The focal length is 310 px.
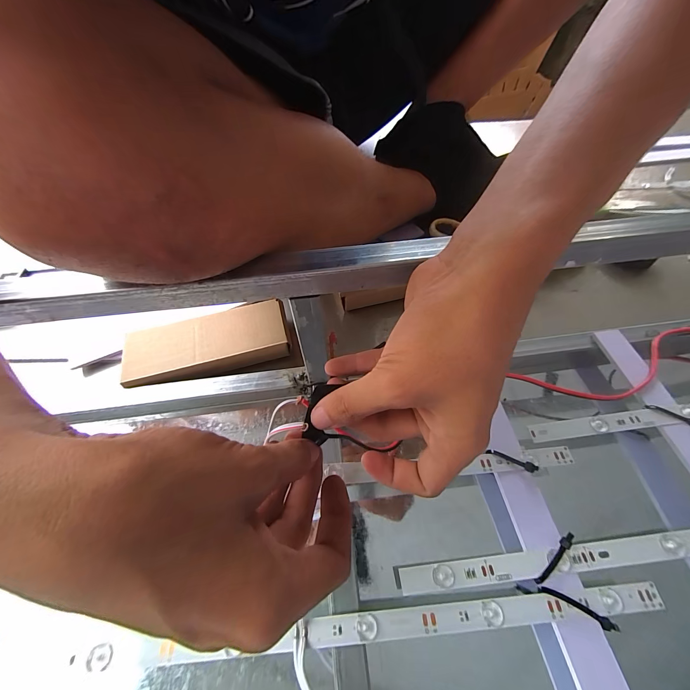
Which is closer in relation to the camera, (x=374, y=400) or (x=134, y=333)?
(x=374, y=400)

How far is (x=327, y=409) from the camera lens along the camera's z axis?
0.164 metres

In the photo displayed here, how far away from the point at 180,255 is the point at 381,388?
10.8cm

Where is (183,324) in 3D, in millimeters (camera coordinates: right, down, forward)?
(-165, -21, 315)

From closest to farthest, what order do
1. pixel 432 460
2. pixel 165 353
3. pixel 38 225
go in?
1. pixel 38 225
2. pixel 432 460
3. pixel 165 353

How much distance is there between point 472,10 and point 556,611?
23.56 inches

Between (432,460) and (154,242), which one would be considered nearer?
(154,242)

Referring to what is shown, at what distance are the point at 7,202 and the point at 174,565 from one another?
0.131 metres

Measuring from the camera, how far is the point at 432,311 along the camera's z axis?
12.8 cm

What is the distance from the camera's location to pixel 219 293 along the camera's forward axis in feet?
0.593

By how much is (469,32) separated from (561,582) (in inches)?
22.39

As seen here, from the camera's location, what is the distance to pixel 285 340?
0.305m

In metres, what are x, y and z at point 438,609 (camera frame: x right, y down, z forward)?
(0.058, 0.163, 0.190)

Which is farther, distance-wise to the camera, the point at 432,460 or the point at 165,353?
the point at 165,353

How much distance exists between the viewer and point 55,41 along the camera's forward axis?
0.096m

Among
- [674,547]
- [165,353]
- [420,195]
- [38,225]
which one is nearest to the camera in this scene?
[38,225]

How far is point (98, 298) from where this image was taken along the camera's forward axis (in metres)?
0.171

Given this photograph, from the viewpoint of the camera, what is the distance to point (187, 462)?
101 mm

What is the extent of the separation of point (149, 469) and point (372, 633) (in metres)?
0.177

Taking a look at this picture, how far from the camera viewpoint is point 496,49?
1.289 ft

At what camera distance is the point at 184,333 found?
30.7 cm

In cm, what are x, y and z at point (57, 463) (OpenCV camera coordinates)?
(-7.7, 3.2, 8.2)

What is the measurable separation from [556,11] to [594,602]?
2.021 ft
